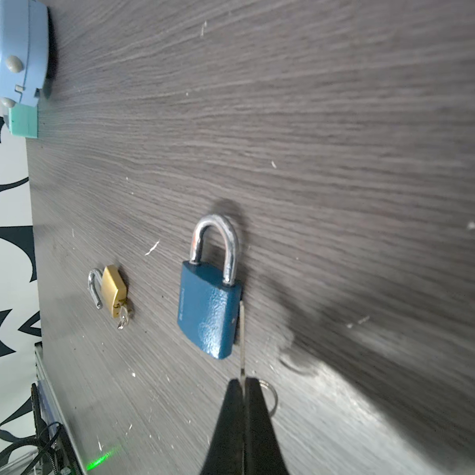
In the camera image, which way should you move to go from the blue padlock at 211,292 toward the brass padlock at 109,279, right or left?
Left.
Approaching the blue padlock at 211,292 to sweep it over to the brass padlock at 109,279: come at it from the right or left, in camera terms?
Right.
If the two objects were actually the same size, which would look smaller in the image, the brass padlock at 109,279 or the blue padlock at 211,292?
The brass padlock.
